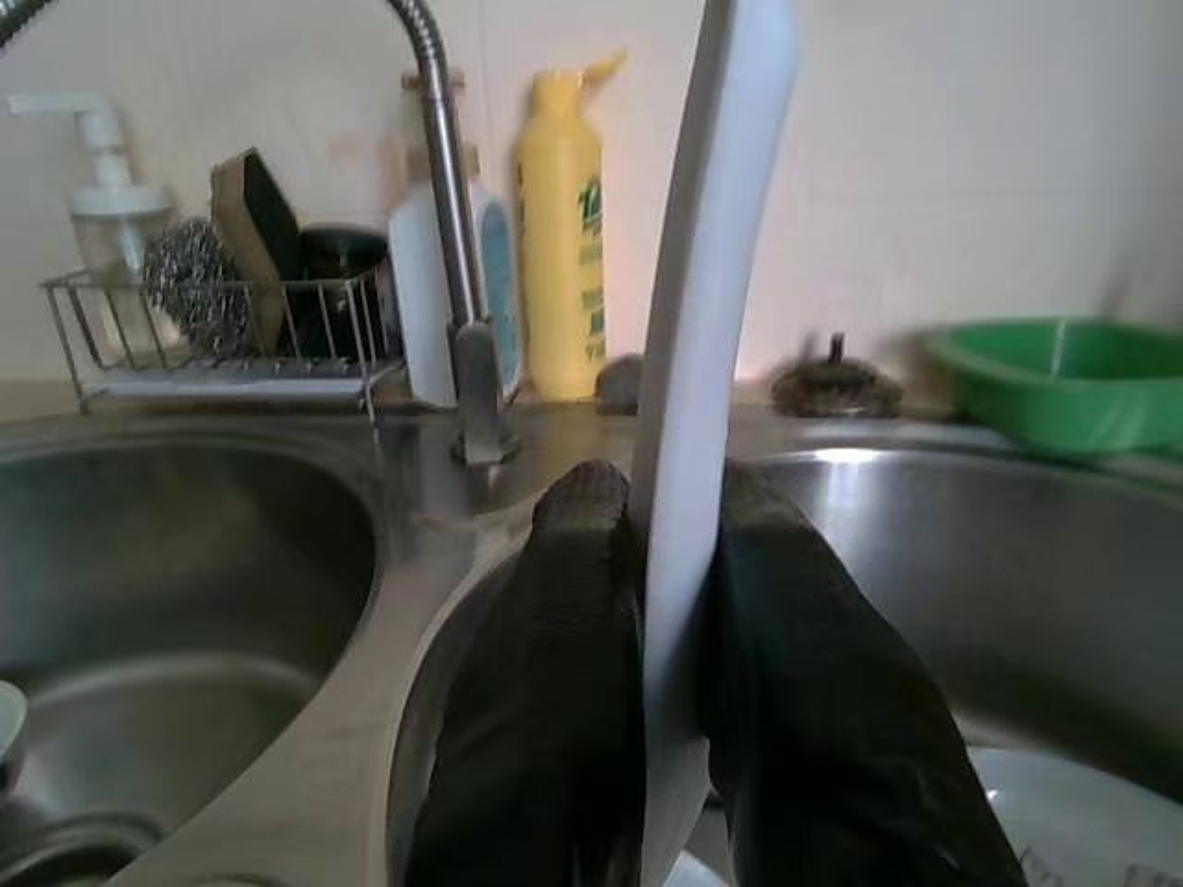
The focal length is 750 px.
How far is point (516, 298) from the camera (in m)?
0.454
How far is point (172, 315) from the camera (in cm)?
44.8
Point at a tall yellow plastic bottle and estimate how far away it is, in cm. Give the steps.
Position in the image: (561, 233)
Opposite edges: (550, 400), (572, 68)
Size in the image = √((572 − 550)² + (400 − 68)²) = 333 px
Physical size ≈ 18.9 cm
Distance = focal length × physical size ÷ size in the image = 750 × 18.9 ÷ 333 = 42.6 cm
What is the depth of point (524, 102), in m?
0.439
